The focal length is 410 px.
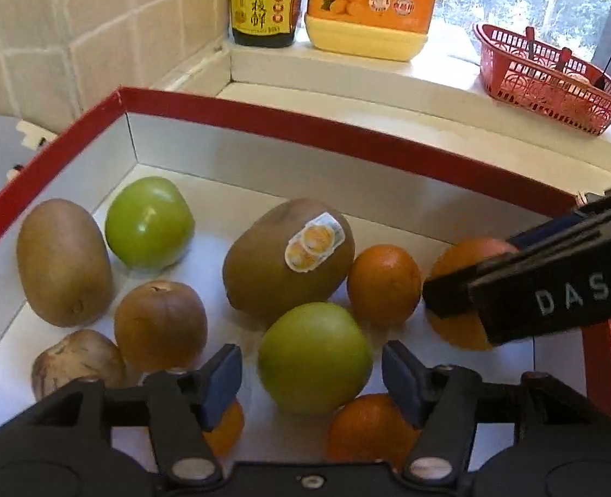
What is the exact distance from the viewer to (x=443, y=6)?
453mm

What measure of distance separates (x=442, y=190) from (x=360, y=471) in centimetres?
20.0

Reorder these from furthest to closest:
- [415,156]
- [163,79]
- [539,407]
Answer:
[163,79] → [415,156] → [539,407]

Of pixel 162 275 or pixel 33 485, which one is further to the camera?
pixel 162 275

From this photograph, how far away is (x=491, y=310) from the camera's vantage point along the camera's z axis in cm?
10.8

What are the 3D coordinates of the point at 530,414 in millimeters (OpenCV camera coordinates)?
(49, 36, 73)

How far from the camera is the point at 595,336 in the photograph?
0.487ft

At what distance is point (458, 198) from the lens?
0.23m

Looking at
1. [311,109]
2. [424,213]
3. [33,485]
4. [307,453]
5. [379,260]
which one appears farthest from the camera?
[311,109]

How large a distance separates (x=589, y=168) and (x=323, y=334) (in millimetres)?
453

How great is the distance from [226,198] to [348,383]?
16.5 cm

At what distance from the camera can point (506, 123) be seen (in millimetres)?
418

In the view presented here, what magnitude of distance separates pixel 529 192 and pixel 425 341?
10.7 centimetres

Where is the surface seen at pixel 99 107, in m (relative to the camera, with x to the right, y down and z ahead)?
(-0.131, -0.090, 0.226)

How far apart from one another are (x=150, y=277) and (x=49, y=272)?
6.4 cm

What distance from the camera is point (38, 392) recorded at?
13.9 cm

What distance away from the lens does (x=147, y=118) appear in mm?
253

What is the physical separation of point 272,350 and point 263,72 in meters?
0.38

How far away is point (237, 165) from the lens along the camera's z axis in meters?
0.26

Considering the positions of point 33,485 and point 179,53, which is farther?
point 179,53

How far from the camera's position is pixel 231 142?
25.2 centimetres

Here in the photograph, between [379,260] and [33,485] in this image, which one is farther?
[379,260]

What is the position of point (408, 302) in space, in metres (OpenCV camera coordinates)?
(0.051, 0.026, 0.196)
